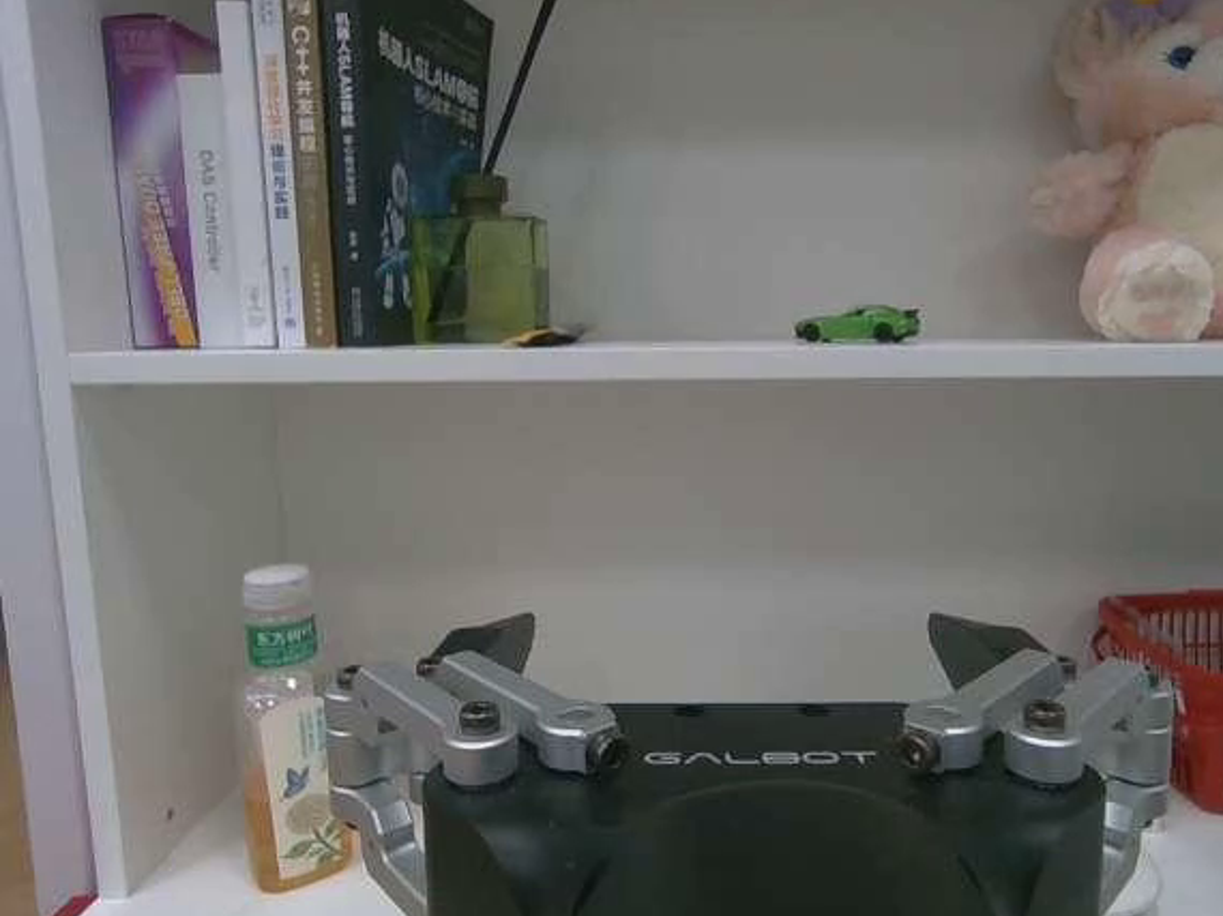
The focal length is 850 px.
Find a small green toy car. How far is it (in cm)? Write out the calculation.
Pixel: (874, 322)
Endpoints: (797, 323), (919, 323)
Apparent size = 919 - 797 = 122 px
True size ≈ 7.9 cm
Distance from the camera = focal length * true size / apparent size = 850 * 7.9 / 122 = 55.0 cm
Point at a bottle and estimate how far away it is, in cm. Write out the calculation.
Pixel: (297, 841)
Endpoints: (262, 566), (304, 881)
Apparent size = sqrt((304 - 262)^2 + (881 - 566)^2) = 318 px
True size ≈ 20.5 cm
Distance from the camera = focal length * true size / apparent size = 850 * 20.5 / 318 = 54.8 cm
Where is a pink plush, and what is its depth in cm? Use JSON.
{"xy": [1198, 93], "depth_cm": 58.5}
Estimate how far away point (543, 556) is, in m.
0.74
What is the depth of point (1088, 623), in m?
0.76
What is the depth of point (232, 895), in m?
0.53
